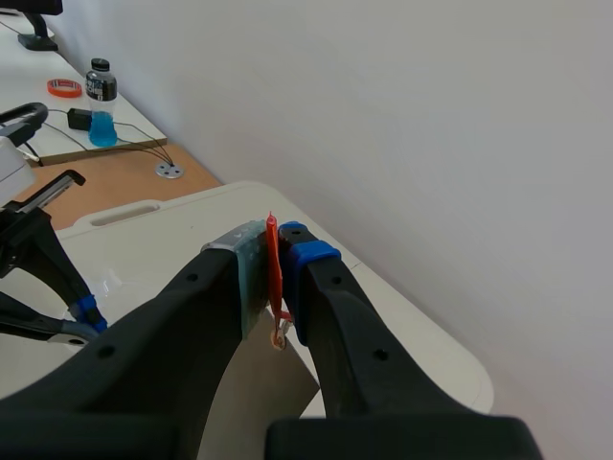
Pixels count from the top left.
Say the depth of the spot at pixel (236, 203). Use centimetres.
About 66.3 centimetres.
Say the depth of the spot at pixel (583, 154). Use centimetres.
About 51.1 centimetres.
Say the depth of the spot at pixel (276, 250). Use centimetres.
About 11.8 centimetres.
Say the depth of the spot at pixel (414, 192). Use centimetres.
About 68.9 centimetres.
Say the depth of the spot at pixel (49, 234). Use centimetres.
About 23.1 centimetres.
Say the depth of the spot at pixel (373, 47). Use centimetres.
About 64.9 centimetres.
